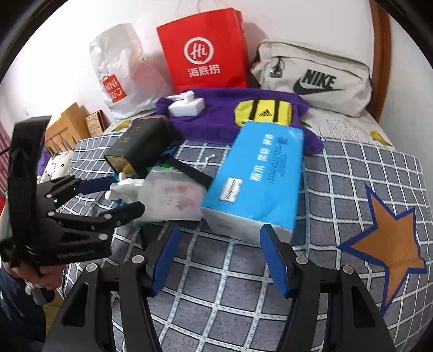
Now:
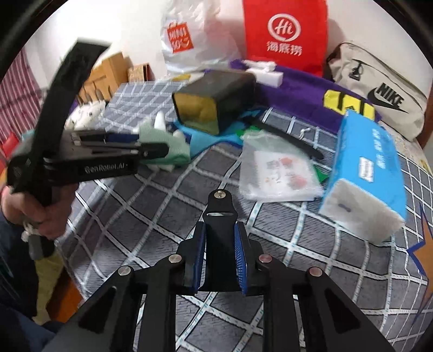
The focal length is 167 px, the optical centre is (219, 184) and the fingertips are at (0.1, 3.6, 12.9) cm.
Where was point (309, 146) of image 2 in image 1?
[212, 170]
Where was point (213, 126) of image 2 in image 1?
[135, 175]
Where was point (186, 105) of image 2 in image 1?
[114, 162]
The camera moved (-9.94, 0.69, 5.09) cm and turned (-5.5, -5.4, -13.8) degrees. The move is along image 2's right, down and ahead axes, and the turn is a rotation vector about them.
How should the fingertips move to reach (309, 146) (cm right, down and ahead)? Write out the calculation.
In image 1: (212, 170)
Lens distortion: too large to triangulate
Depth ≈ 18.8 cm
Right of the camera ≈ 11.4 cm
Down from the camera ≈ -4.9 cm
From the fingertips = (right, down, depth) - fingertips = (11.4, -4.9, 18.8) - (0.1, 3.6, 12.9) = (11.3, -8.5, 5.9) cm
Between the fingers? no
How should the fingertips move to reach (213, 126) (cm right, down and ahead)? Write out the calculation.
In image 1: (135, 175)
Lens distortion: too large to triangulate
Depth ≈ 21.5 cm
Right of the camera ≈ -0.9 cm
Down from the camera ≈ -7.8 cm
From the fingertips = (right, down, depth) - fingertips = (-0.9, -7.8, 21.5) - (0.1, 3.6, 12.9) = (-1.0, -11.4, 8.6) cm
Between the fingers? no
